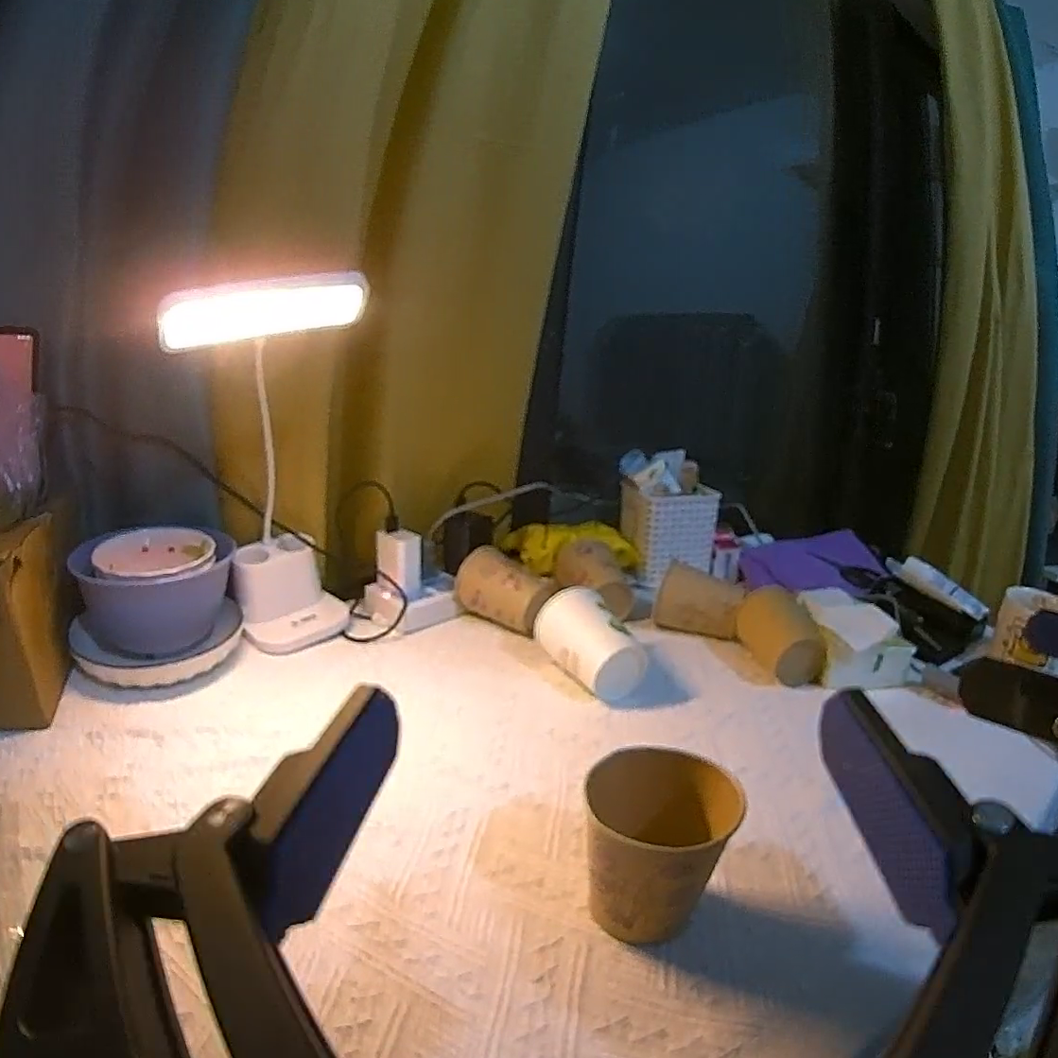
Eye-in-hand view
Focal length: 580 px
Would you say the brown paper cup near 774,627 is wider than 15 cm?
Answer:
nope
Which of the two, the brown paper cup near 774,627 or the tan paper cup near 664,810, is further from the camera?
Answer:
Looks like the brown paper cup.
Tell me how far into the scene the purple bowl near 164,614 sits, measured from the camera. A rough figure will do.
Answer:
Its depth is about 35 cm.
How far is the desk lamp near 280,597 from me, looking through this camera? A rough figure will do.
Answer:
Around 48 cm.
